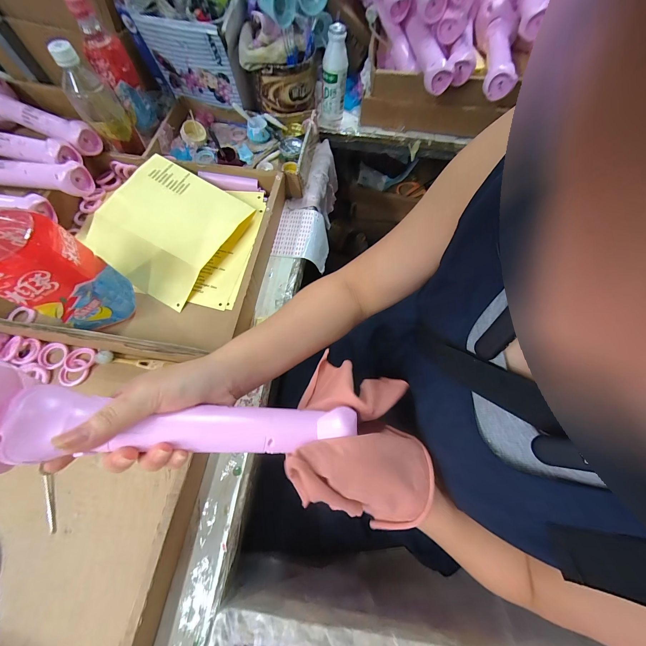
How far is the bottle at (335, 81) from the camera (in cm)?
56.4
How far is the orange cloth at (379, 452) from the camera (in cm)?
27.9
